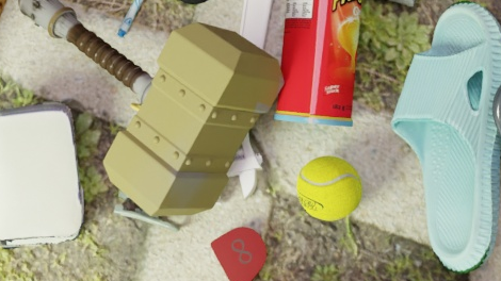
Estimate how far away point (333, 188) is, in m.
0.968
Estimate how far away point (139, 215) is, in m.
1.047
